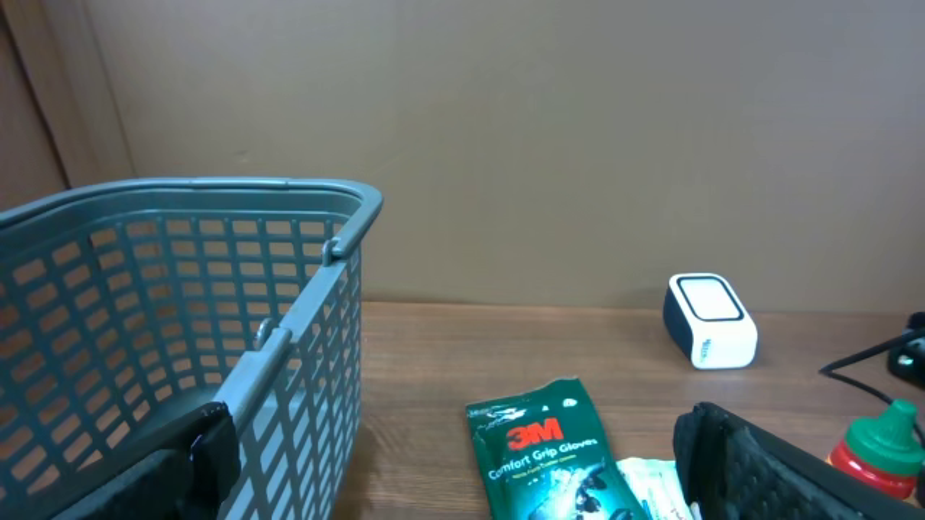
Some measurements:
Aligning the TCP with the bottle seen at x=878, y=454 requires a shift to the right.
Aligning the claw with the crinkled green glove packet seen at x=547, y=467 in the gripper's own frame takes 3.1 inches right and 11.9 inches down.
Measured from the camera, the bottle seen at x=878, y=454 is 12.5 inches away.
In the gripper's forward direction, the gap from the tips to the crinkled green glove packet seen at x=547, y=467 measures 9.6 inches.
